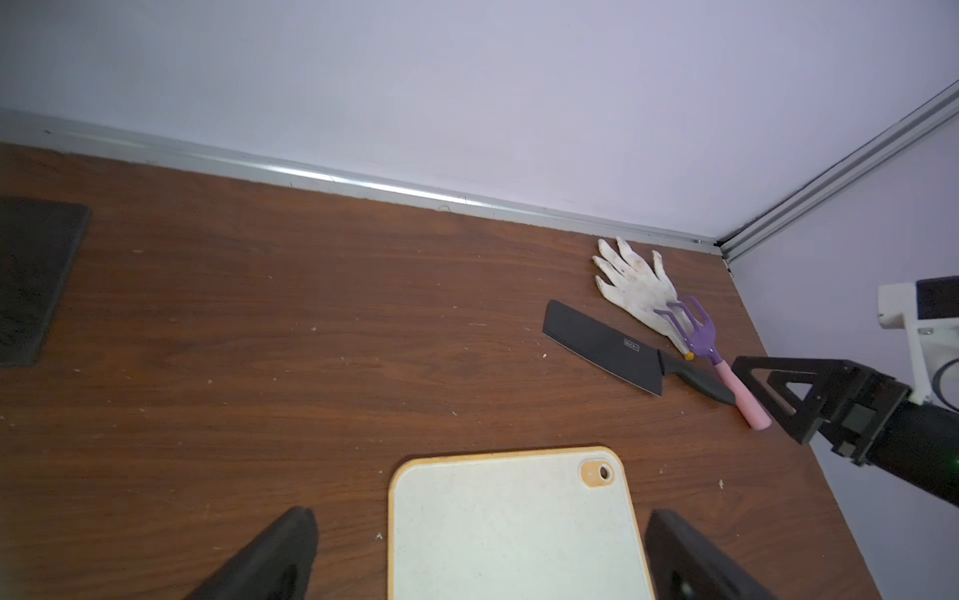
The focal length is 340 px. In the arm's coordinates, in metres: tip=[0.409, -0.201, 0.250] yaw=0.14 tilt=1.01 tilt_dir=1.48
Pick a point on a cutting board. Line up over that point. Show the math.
Cutting board: at (509, 530)
Where the gripper would land: (390, 517)
Offset right in the image ≈ 0.109 m
Offset up in the image ≈ -0.010 m
Image right, in the arm's axes = (cos(yaw), sin(yaw)) = (cos(0.14), sin(0.14)) = (0.990, 0.140)
Image up, in the arm's axes = (-sin(yaw), cos(yaw)) = (-0.140, 0.990)
Move = offset right * image right + offset up * image up = 0.109 * (0.990, 0.140) + (-0.010) * (-0.140, 0.990) = (0.109, 0.005) m
Target = tip + move = (0.409, -0.201) + (0.109, 0.005) = (0.518, -0.196) m
Length of the move = sqrt(0.109^2 + 0.005^2) = 0.109 m
Lined up before the move (within 0.02 m)? 0.109 >= 0.02, so no
